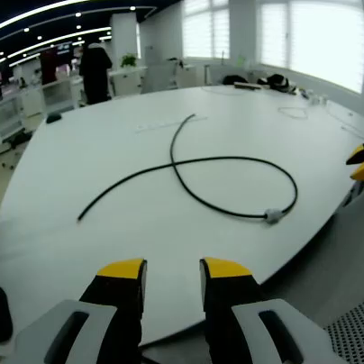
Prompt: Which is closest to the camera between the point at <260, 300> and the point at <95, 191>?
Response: The point at <260, 300>

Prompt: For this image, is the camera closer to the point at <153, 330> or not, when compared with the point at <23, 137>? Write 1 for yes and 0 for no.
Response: 1

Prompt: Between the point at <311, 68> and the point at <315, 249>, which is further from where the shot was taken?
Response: The point at <311, 68>

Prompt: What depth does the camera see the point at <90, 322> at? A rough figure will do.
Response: 5 cm

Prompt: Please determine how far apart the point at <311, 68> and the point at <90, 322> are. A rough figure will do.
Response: 287 cm

